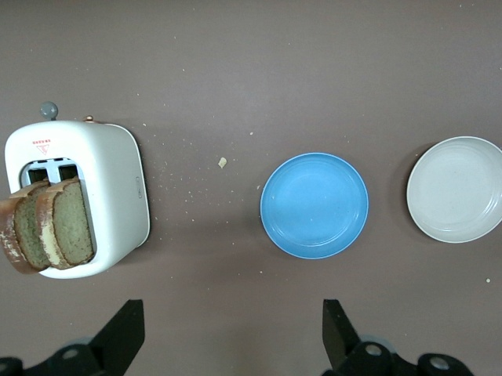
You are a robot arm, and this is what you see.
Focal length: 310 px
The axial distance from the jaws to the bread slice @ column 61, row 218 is 0.199 meters.
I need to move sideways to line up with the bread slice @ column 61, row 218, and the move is 0.220 meters to the left.
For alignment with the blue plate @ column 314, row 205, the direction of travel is right.
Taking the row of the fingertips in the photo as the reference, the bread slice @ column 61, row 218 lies above it.
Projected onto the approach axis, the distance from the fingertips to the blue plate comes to 0.409 meters.
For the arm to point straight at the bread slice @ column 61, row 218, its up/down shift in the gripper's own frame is 0.012 meters up.
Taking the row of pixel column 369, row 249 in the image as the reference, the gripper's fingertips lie below it.
